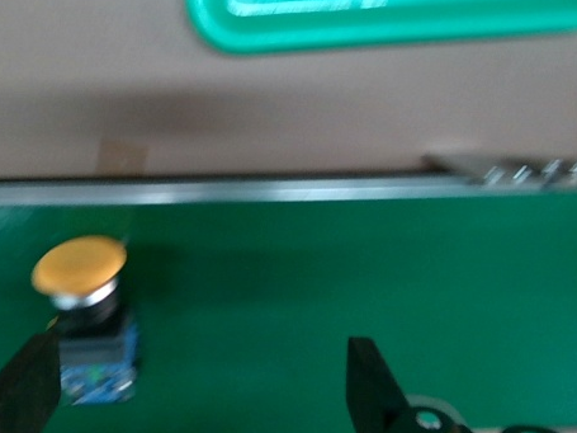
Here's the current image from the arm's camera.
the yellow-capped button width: 0.039 metres.
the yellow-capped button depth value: 0.226 metres.
